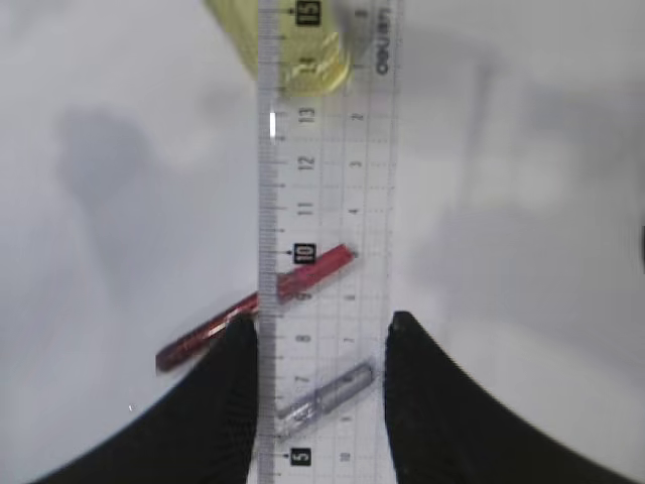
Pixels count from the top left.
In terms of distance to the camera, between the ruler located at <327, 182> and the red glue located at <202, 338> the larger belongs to the red glue.
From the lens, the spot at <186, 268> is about 13 inches away.
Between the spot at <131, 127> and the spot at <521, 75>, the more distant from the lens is the spot at <131, 127>.
